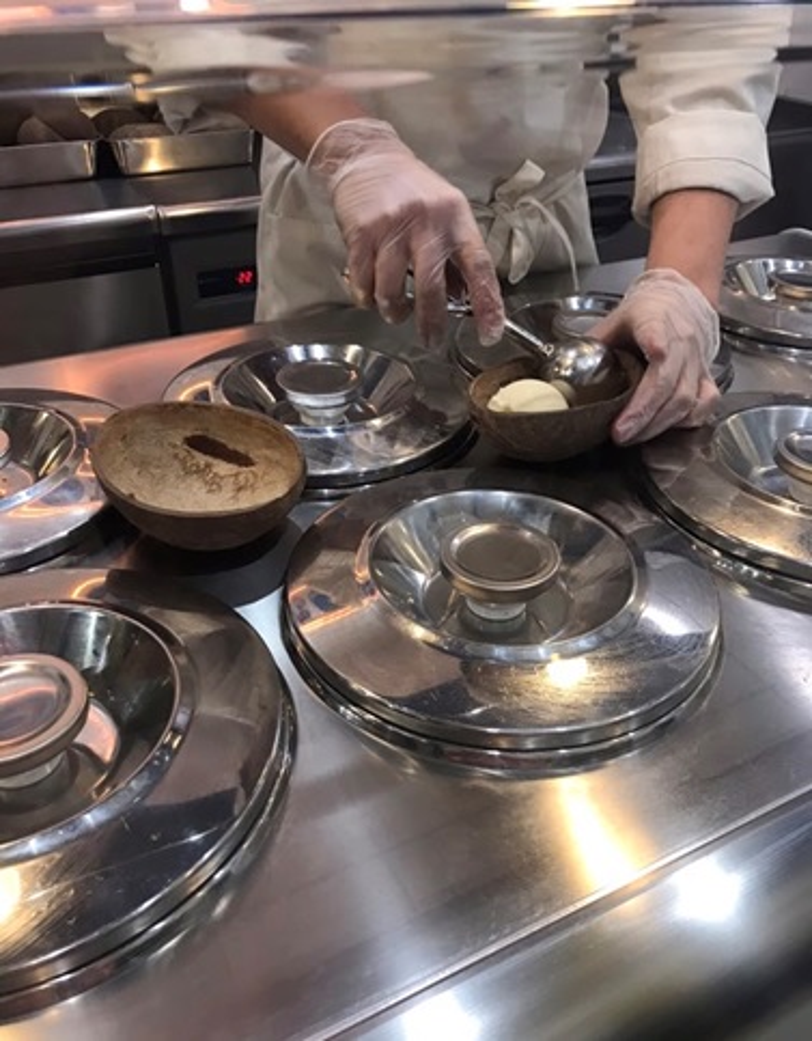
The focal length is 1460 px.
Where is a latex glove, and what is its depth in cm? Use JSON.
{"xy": [403, 229], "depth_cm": 100.5}
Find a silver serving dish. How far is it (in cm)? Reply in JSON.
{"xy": [500, 617], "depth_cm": 90.4}
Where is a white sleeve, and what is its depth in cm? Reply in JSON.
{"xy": [705, 102], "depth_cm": 119.2}
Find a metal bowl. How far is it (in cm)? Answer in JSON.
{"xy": [341, 406], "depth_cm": 109.5}
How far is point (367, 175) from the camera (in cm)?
102.4
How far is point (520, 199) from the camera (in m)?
1.27
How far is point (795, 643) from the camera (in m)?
0.89
